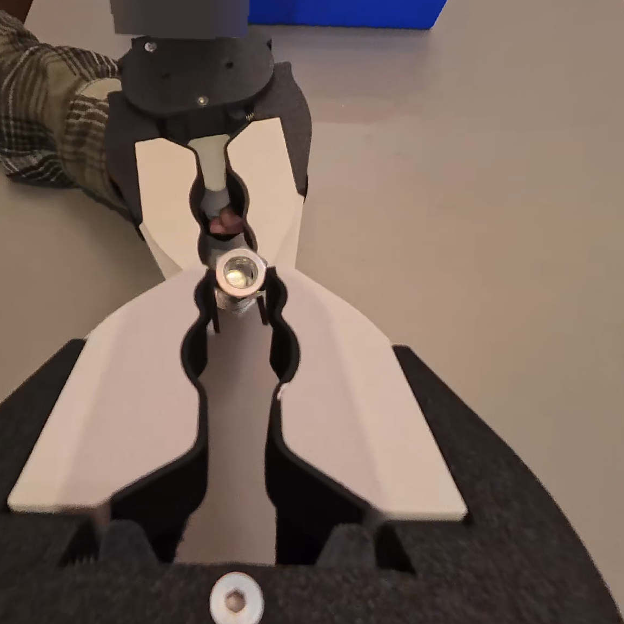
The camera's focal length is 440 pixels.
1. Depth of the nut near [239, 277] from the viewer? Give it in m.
0.14 metres.
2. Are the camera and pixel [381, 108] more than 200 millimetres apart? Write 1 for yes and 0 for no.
1
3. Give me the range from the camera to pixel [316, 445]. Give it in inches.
3 inches.
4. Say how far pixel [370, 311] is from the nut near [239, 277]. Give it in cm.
20 centimetres.
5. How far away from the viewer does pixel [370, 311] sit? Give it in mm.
328 millimetres.
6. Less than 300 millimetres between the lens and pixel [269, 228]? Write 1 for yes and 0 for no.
1
